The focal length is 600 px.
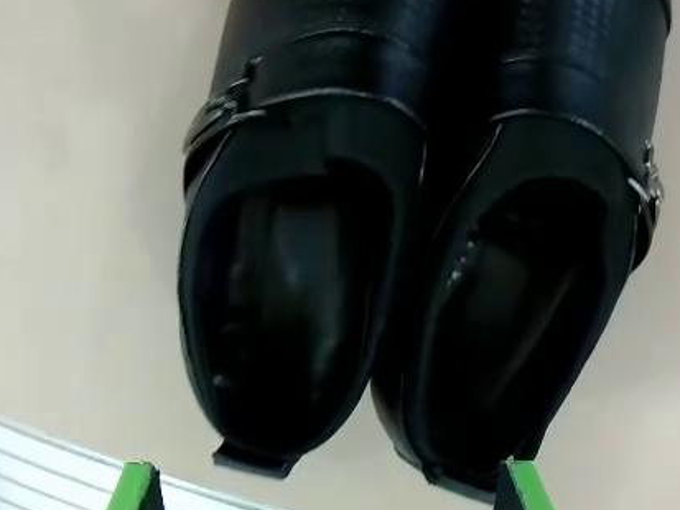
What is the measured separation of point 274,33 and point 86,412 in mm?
216

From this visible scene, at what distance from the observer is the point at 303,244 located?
0.552 feet

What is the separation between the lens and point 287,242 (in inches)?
6.66

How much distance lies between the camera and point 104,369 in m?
0.277

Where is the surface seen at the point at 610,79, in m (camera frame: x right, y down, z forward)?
(0.080, -0.054, 0.161)

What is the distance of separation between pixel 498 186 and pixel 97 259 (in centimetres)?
19.1

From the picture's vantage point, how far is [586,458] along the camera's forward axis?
0.276m

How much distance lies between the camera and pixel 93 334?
272 mm

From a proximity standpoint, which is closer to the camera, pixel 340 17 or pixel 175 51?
pixel 340 17

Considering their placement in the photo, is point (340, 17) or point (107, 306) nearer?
point (340, 17)

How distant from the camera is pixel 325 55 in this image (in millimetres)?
161

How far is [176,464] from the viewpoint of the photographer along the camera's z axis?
287mm

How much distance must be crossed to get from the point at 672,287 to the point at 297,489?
21.2 cm

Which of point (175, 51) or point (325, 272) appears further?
point (175, 51)

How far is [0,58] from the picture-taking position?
243 millimetres

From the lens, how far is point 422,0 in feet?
0.544

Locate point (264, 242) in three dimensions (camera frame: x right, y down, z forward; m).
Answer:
(-0.022, -0.004, 0.170)

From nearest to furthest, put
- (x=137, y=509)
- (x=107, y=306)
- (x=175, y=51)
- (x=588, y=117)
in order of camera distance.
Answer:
1. (x=137, y=509)
2. (x=588, y=117)
3. (x=175, y=51)
4. (x=107, y=306)

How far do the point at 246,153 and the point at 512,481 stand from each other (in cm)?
11.0

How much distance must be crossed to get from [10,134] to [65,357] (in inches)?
4.54

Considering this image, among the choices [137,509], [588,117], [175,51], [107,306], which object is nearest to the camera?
[137,509]

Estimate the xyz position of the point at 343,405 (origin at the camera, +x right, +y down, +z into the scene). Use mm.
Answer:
(1, 45, 176)

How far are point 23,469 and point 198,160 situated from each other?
0.417 metres
